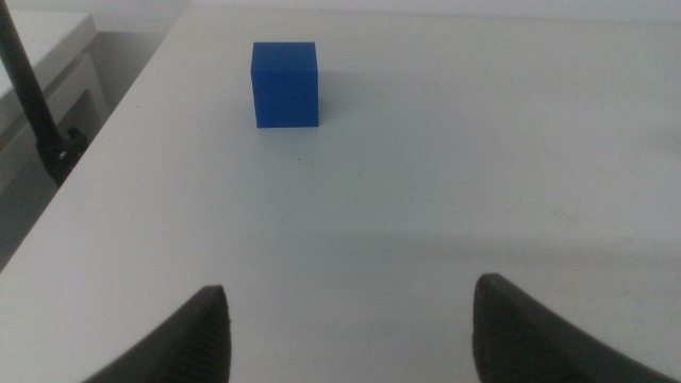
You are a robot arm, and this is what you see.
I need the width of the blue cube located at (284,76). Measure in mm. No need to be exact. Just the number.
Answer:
49
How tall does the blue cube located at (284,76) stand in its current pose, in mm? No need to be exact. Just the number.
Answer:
50
